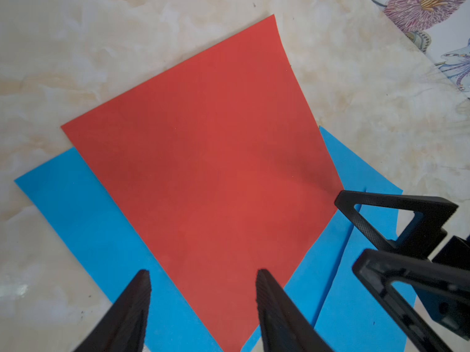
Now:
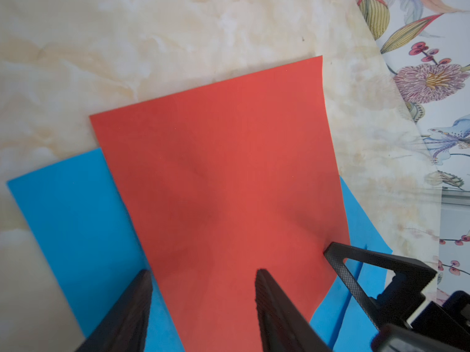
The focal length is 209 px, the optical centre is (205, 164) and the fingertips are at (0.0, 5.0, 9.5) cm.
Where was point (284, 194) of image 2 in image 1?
[256, 151]
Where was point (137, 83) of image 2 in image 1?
[98, 88]
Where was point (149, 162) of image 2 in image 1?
[117, 148]
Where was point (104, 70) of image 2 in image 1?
[69, 84]
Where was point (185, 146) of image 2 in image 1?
[147, 129]
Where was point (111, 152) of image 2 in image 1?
[85, 146]
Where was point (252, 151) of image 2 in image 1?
[214, 119]
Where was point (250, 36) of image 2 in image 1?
[194, 20]
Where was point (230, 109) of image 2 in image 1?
[185, 88]
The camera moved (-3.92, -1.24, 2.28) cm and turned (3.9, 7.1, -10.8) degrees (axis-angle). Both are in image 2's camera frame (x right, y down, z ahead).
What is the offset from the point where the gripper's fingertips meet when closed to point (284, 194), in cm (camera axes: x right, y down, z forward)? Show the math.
Same point in image 1: (256, 151)
Lens distortion: small
With the camera's turn undone = (256, 151) rotated by (-3.9, -7.1, 10.8) degrees = (230, 172)
Parallax in x = 230 - 284 = -54 px
Pixels from centre = 230 - 205 = 25 px
Depth = (focal length * move right - pixels from centre * move ahead) / parallax = (209 * (-3.92) - 25 * 2.28) / (-54) = (-819.28 - 57) / (-54) = -876.28 / (-54) = 16.2 cm
Right of the camera = (x - centre x) * depth / focal length = (284 - 205) * 16.2 / 209 = 6.1 cm
Down from the camera = (y - centre y) * depth / focal length = (194 - 164) * 16.2 / 209 = 2.3 cm
From the fingertips = (right, down, depth) - fingertips = (6.1, 2.3, 16.2) - (0.0, 5.0, 9.5) = (6.1, -2.7, 6.7) cm
If I closed now, would that point be between the fingertips? no
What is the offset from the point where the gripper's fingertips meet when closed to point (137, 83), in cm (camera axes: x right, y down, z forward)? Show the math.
Same point in image 1: (98, 88)
Lens distortion: small
With the camera's turn undone = (98, 88) rotated by (-3.9, -7.1, 10.8) degrees = (83, 77)
Parallax in x = 83 - 137 = -54 px
Pixels from centre = 83 - 205 = -122 px
Depth = (focal length * move right - pixels from centre * move ahead) / parallax = (209 * (-3.92) - (-122) * 2.28) / (-54) = (-819.28 - (-278.16)) / (-54) = -541.12 / (-54) = 10.0 cm
Right of the camera: about -3.2 cm
Down from the camera: about -3.6 cm
From the fingertips = (right, down, depth) - fingertips = (-3.2, -3.6, 10.0) - (0.0, 5.0, 9.5) = (-3.2, -8.6, 0.5) cm
If I closed now, would that point be between the fingertips? no
